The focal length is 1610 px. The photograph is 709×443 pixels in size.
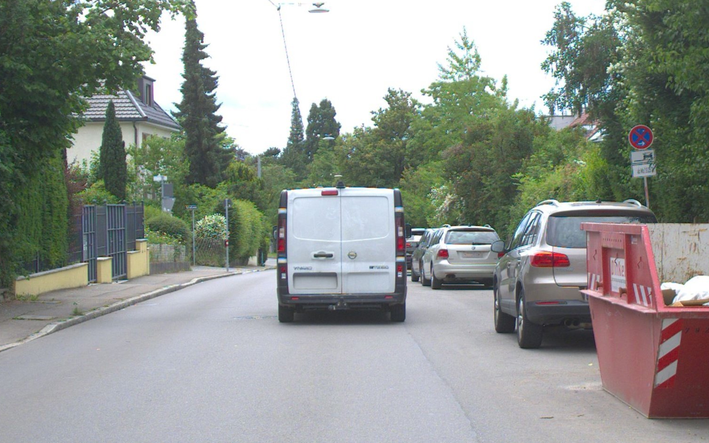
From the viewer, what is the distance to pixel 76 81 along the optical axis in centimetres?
2757

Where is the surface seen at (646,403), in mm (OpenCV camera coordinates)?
(2217, 1377, 12185)

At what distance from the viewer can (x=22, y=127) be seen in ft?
90.3

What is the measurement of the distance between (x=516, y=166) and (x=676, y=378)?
4492cm

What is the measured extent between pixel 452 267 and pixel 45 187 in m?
10.8

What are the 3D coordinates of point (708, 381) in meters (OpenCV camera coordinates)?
(2.50, 1.13, 11.35)

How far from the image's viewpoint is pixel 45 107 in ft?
91.5

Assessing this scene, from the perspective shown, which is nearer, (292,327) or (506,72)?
(292,327)

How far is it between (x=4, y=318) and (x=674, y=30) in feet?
36.2

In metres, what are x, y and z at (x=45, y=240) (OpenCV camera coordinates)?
(-6.08, 0.37, 31.71)

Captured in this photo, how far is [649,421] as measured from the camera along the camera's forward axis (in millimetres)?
11862

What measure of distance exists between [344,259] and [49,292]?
37.6 ft

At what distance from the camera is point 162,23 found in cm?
2795

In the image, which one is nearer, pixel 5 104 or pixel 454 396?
pixel 454 396

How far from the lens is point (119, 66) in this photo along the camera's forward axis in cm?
2695

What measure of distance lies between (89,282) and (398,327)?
1542cm

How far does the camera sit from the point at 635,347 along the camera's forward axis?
1241 cm

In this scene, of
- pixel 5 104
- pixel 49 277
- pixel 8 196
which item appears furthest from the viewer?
pixel 49 277

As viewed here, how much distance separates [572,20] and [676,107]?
527 cm

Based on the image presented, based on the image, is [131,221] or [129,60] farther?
[131,221]

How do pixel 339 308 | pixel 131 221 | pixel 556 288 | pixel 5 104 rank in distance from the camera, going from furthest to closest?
pixel 131 221 > pixel 5 104 > pixel 339 308 > pixel 556 288

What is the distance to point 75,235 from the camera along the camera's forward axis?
3493cm

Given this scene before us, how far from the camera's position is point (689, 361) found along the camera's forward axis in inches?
442
